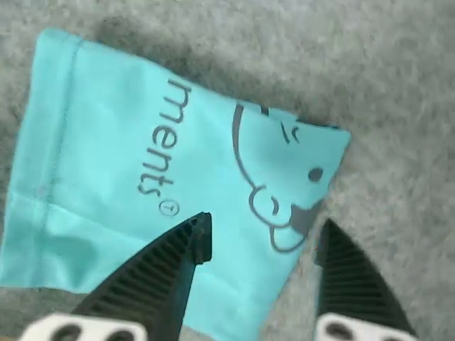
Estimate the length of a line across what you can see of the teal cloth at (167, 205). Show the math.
Physical size ≈ 18.0 cm
Endpoints: (15, 153), (300, 250)
Size in pixels = sqrt((300 - 15)^2 + (250 - 153)^2) = 301 px
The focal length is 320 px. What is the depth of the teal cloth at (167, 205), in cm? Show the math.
Depth = focal length * physical size / size in pixels = 320 * 18.0 / 301 = 19.1 cm
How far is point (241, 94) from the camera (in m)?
0.19
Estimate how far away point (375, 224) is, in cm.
20.8
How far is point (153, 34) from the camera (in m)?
0.18
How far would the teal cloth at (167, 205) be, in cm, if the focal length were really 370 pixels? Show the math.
Depth = focal length * physical size / size in pixels = 370 * 18.0 / 301 = 22.1 cm
